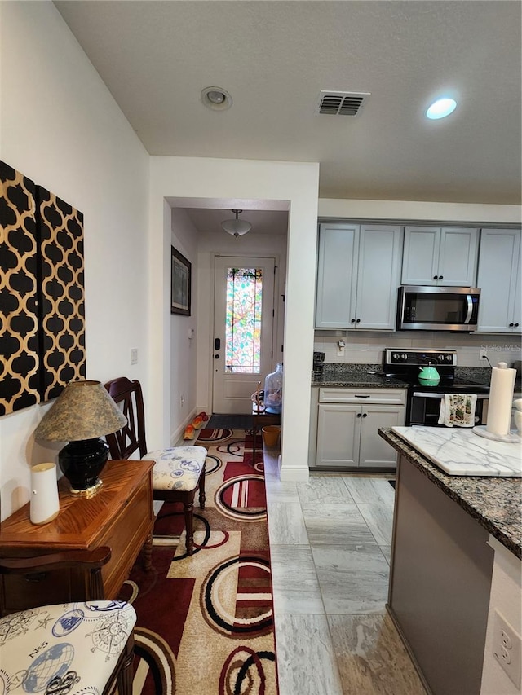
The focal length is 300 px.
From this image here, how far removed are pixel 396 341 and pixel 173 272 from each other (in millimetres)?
2514

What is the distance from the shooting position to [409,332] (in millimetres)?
3270

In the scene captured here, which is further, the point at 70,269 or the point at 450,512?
the point at 70,269

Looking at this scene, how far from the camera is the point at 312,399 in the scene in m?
2.72

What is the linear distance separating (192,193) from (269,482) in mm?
2472

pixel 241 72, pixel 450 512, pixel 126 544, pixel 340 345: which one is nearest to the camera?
pixel 450 512

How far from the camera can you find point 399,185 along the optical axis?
269 cm

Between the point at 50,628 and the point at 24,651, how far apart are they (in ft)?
0.21

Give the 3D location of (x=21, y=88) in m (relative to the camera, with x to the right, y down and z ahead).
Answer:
(-0.85, -0.92, 1.06)

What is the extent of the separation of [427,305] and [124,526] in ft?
9.94

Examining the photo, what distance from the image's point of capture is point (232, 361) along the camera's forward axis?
14.5 ft

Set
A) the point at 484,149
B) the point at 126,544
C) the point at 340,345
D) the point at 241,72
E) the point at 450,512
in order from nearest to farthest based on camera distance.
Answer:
1. the point at 450,512
2. the point at 126,544
3. the point at 241,72
4. the point at 484,149
5. the point at 340,345

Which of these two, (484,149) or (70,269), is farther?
(484,149)

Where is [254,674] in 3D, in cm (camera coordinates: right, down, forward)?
(-3, 129, 118)

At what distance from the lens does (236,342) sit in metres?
4.41

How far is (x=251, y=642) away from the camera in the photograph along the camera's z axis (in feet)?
4.27

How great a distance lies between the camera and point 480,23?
1257 mm

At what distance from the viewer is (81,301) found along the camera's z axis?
1.41 m

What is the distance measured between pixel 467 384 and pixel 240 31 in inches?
119

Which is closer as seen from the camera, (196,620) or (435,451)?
(435,451)

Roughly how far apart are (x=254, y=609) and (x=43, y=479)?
117 centimetres

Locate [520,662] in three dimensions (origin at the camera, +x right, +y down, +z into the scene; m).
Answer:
(0.59, 0.71, 0.68)

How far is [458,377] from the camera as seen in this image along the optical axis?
320cm
